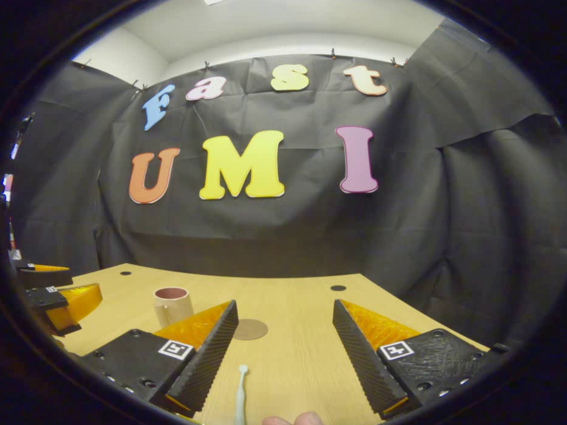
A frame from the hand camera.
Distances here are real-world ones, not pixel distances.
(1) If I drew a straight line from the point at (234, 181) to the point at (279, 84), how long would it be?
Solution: 0.627 m
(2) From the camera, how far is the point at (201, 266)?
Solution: 0.715 m
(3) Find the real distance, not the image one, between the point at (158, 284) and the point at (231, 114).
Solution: 0.872 m
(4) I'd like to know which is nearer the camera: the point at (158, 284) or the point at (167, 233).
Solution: the point at (158, 284)
